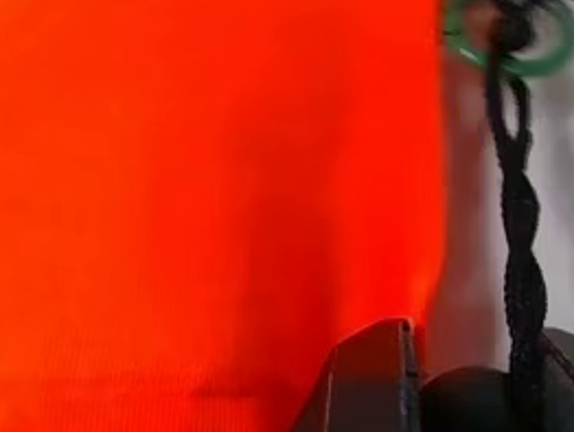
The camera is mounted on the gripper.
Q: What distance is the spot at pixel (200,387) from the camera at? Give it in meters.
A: 0.096 meters
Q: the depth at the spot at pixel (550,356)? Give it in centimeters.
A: 8.3 centimeters
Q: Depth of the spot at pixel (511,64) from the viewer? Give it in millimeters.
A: 127 millimeters
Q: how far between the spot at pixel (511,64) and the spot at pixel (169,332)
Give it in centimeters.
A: 6.5 centimeters
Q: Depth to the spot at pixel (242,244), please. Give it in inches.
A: 4.1 inches
